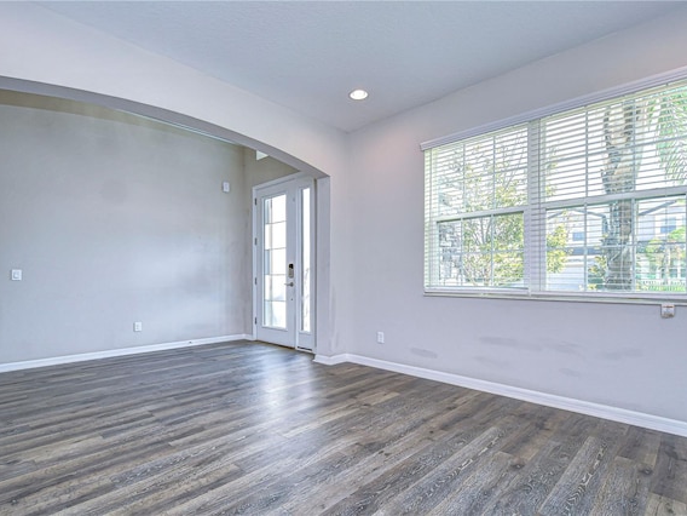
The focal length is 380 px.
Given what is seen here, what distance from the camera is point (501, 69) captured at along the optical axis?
11.2 ft

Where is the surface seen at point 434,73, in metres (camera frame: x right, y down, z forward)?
(0.81, -1.64, 3.43)

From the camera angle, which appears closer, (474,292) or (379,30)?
(379,30)

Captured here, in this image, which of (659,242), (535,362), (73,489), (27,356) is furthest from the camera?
(27,356)

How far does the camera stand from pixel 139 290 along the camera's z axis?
513 centimetres

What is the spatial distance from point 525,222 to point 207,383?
10.9 ft

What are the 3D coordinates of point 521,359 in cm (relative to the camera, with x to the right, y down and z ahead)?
(152, 87, 334)

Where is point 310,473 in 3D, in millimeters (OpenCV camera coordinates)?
(-185, 1174, 2078)

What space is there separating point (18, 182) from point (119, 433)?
3.46m

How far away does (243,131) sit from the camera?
12.1ft

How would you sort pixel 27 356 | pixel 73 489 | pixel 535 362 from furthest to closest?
1. pixel 27 356
2. pixel 535 362
3. pixel 73 489

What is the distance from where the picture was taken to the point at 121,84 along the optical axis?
284 centimetres

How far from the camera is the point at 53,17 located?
2.50 meters

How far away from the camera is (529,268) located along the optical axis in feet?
10.9

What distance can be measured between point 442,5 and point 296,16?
38.5 inches

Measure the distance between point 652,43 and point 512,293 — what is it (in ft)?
6.75

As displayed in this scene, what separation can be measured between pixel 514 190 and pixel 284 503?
118 inches

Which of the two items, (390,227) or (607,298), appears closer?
(607,298)

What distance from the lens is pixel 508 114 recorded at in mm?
3452

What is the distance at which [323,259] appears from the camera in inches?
184

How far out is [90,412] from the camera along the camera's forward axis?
293 cm

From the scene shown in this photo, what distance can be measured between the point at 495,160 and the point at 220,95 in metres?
2.61

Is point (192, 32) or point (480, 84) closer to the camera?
point (192, 32)
